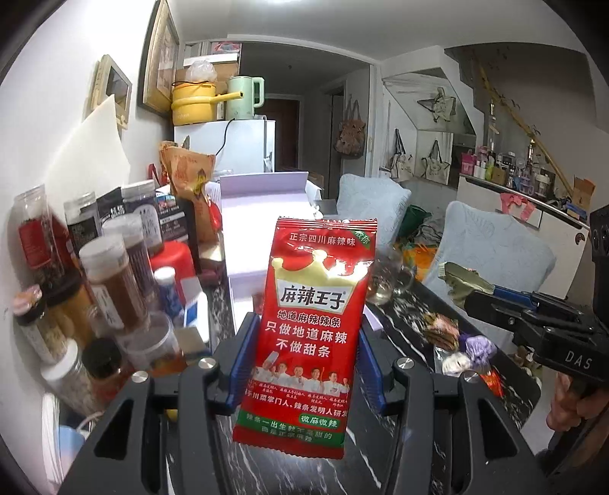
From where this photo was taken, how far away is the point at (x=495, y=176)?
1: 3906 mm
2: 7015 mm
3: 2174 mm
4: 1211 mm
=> 4
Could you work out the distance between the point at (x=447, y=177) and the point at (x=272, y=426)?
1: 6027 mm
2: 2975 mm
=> 2
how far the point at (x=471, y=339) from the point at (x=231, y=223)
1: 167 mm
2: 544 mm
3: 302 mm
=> 2
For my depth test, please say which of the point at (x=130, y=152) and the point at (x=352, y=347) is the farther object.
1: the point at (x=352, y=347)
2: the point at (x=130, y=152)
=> 2
